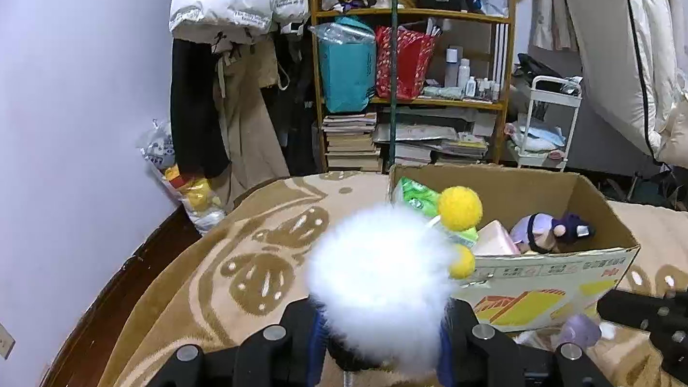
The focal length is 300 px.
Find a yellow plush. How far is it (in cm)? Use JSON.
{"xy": [458, 203], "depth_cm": 9.8}
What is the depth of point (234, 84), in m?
0.839
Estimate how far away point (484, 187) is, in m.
0.326
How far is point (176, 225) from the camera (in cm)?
102.6
